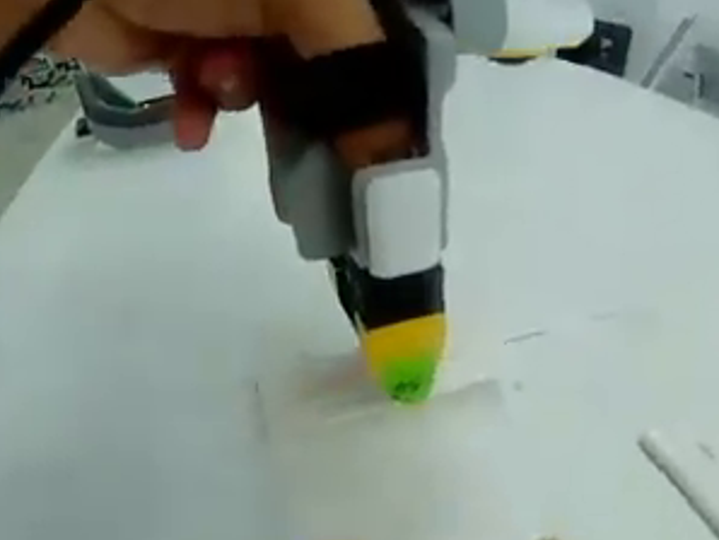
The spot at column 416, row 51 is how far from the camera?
Close to 12.6cm.
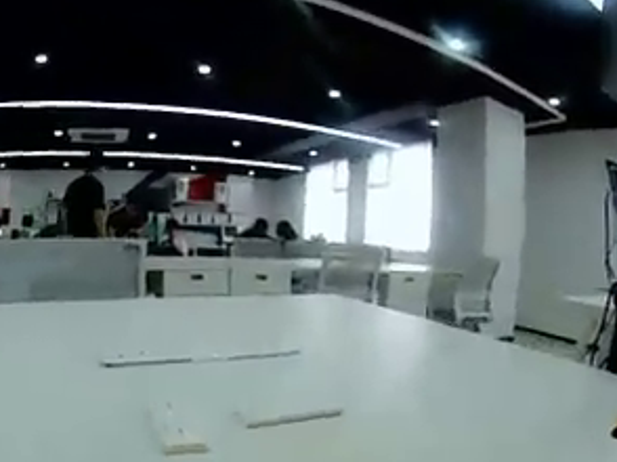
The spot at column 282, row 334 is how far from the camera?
Close to 79.6cm.
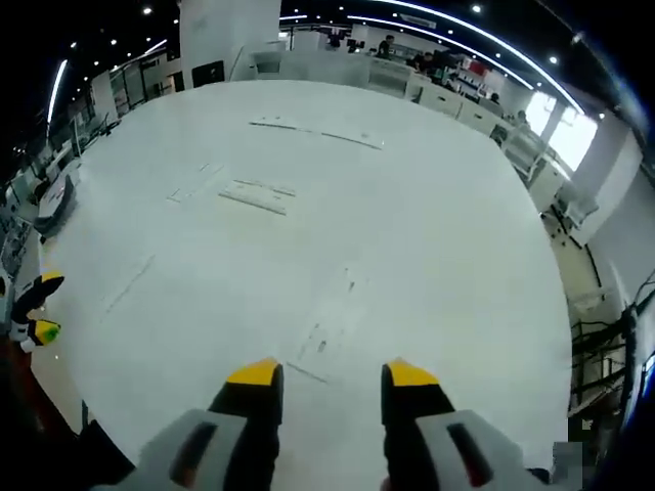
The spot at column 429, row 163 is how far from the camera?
Close to 35.8cm.
